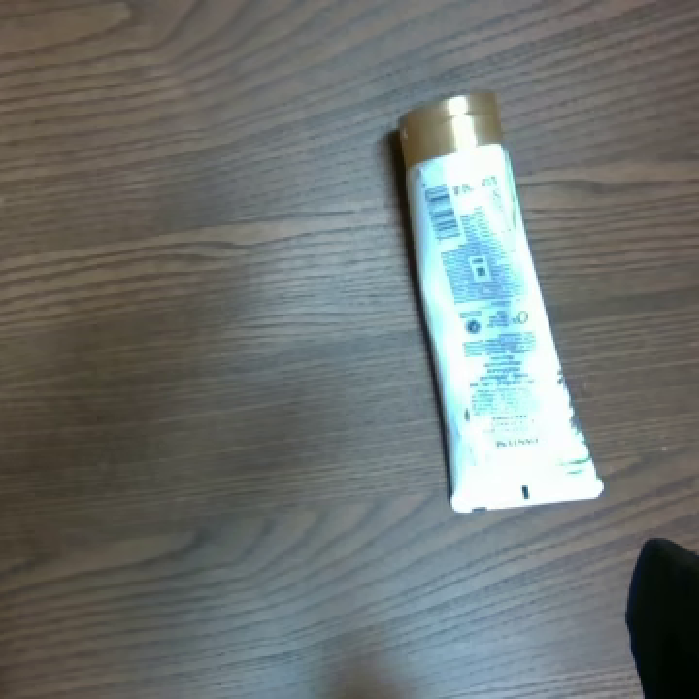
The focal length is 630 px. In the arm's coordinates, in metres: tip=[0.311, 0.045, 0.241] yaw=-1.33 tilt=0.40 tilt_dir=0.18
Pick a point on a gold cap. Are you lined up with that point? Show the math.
Gold cap: pixel (453, 125)
Spot straight below the gripper: (271, 387)
Gap right in the picture ≈ 0.083 m
Gap up in the picture ≈ 0.129 m
Picture right, in the arm's axes = (cos(yaw), sin(yaw)) = (cos(-1.33), sin(-1.33)) = (0.238, -0.971)
Picture up, in the arm's axes = (-sin(yaw), cos(yaw)) = (0.971, 0.238)
Move = gap right × picture right + gap up × picture up = 0.083 × (0.238, -0.971) + 0.129 × (0.971, 0.238) = (0.145, -0.050) m
Goal = tip + move = (0.311, 0.045) + (0.145, -0.050) = (0.456, -0.005) m
Distance to move = √(0.145² + (-0.050)²) = 0.153 m
Lined up (within 0.02 m)? 0.153 ≥ 0.02, so no
